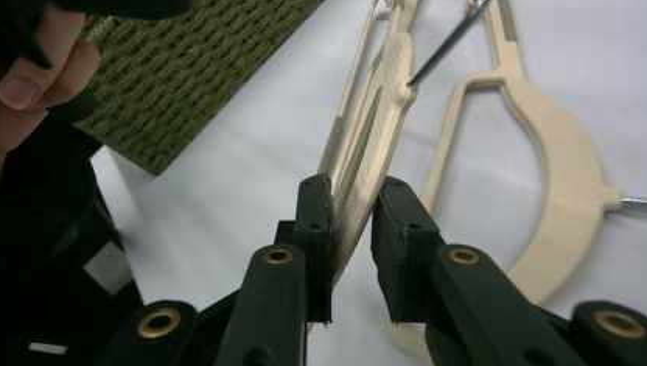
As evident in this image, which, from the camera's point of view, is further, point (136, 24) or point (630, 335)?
point (136, 24)

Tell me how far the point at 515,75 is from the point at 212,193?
22.6 cm

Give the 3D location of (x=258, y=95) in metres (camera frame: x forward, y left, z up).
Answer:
(0.322, 0.062, 0.083)

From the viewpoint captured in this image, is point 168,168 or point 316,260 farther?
point 168,168

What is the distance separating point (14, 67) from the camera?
165 millimetres

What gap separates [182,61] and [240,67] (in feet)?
0.182

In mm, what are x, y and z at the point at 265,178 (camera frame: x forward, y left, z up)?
(251, 43, 3)

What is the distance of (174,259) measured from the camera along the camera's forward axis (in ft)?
0.826

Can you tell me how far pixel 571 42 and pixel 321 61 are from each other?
18.5 centimetres

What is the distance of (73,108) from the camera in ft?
0.687

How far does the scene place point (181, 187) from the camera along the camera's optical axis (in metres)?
0.303

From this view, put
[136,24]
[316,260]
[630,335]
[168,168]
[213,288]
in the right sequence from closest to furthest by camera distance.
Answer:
[630,335] → [316,260] → [213,288] → [136,24] → [168,168]

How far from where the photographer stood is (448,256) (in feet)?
0.238

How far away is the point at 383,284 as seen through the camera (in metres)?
0.090

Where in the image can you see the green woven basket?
(204, 66)

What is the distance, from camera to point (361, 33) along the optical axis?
296 millimetres

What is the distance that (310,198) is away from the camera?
0.095 m

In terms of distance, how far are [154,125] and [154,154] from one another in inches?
1.17

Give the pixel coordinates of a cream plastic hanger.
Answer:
[383, 95]
